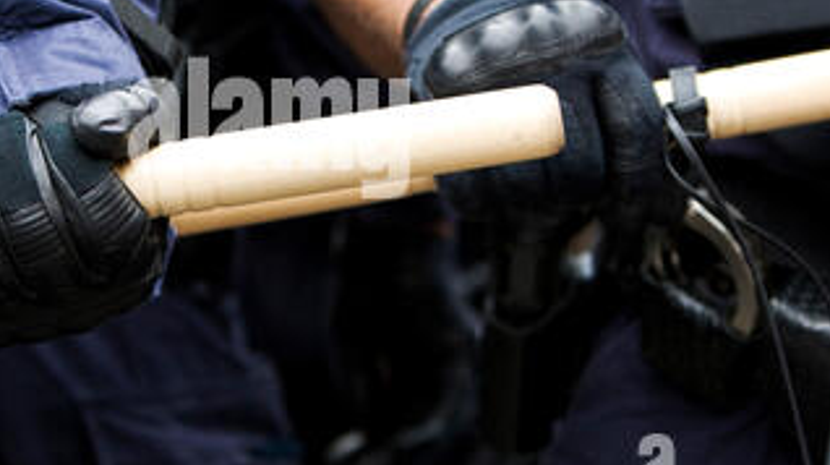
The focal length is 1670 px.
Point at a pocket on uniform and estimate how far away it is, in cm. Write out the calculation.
Location: (184, 437)
Opposite edges: (95, 453), (283, 419)
Size in the image = √((283 - 95)² + (453 - 419)²) = 191 px
Physical size ≈ 11.9 cm
Depth = focal length × physical size / size in the image = 1670 × 11.9 / 191 = 104.0 cm
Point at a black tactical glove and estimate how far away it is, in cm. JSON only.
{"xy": [32, 220], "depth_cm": 63.1}
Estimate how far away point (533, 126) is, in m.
0.64
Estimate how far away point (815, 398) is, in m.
0.77
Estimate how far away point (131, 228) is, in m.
0.64
